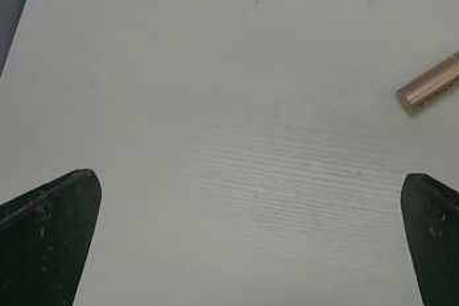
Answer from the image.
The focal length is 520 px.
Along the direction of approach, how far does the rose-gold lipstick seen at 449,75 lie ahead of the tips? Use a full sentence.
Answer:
In the pointing direction, the distance still to close between the jaws and the rose-gold lipstick seen at 449,75 is 17.8 cm.
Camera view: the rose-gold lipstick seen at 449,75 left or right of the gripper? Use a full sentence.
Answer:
Measured against the claw, the rose-gold lipstick seen at 449,75 lies right.
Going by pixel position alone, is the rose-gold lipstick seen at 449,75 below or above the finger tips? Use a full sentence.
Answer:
The rose-gold lipstick seen at 449,75 appears above the finger tips in the picture.
